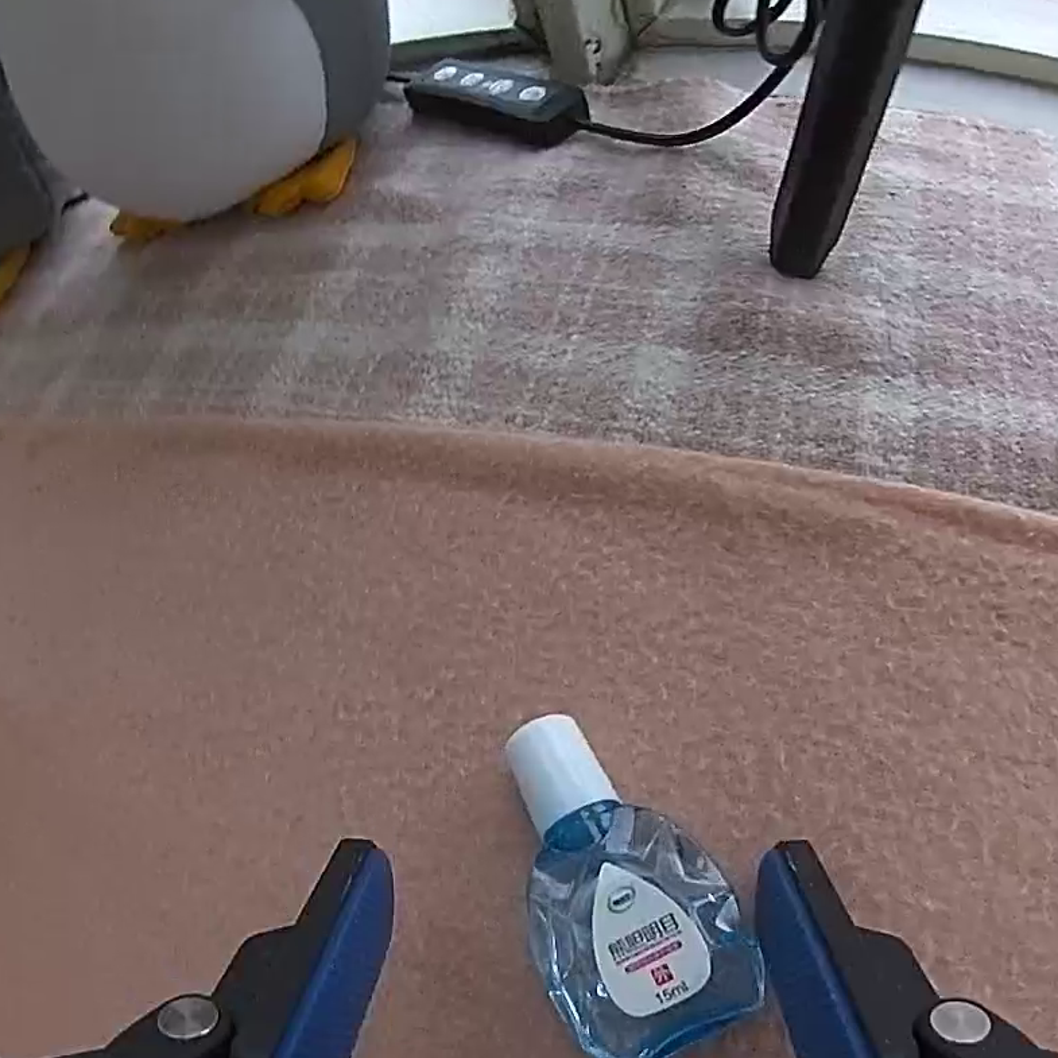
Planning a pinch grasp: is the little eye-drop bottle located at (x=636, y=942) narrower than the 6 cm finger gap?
yep
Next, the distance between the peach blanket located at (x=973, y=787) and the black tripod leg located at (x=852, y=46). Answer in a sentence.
A string stretched from the peach blanket located at (x=973, y=787) to the black tripod leg located at (x=852, y=46) would measure 14.5 cm.
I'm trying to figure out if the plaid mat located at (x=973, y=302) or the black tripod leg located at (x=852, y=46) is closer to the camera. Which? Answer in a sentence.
Of the black tripod leg located at (x=852, y=46) and the plaid mat located at (x=973, y=302), the one nearer the lens is the black tripod leg.
